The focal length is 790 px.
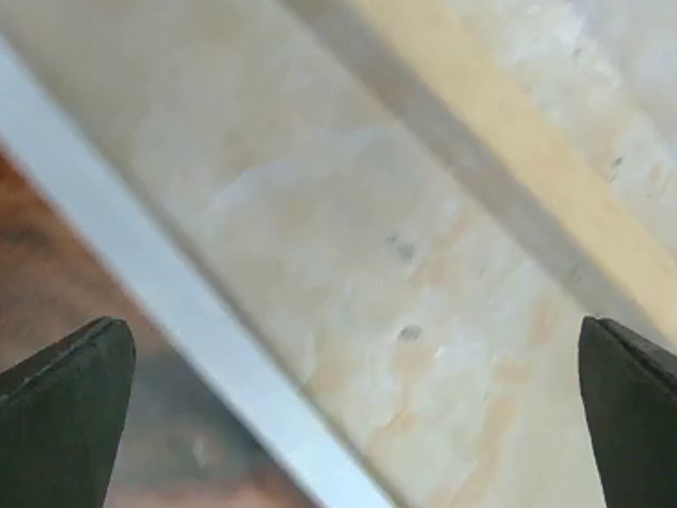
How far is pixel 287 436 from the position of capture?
0.22 meters

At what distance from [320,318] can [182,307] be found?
0.124 feet

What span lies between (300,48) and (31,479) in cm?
13.1

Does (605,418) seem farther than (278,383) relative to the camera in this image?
No

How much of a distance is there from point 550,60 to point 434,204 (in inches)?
1.99

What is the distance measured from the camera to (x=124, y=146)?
0.20 m

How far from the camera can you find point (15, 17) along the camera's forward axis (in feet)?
0.61

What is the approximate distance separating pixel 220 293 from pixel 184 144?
1.61 inches

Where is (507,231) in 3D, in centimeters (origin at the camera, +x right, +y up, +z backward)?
(4.8, 0.7, -22.3)

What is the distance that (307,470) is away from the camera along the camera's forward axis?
0.745 feet

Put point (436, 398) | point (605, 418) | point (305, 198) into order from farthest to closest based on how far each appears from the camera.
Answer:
point (436, 398) > point (305, 198) > point (605, 418)

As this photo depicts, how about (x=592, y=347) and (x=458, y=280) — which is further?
(x=458, y=280)

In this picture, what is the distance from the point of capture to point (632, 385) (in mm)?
116

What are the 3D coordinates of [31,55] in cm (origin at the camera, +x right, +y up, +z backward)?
(-7.4, 4.8, -18.9)

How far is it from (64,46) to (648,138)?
16.1 centimetres

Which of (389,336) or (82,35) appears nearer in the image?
(82,35)

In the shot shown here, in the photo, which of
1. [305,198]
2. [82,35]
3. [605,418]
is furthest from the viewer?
[305,198]

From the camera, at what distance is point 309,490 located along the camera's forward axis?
0.23 m

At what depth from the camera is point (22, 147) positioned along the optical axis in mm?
192

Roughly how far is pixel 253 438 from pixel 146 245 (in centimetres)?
6.2

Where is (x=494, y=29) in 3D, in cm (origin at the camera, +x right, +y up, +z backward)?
(4.2, 6.0, -20.8)

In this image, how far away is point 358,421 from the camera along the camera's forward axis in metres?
0.23

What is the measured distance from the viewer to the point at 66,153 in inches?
7.66
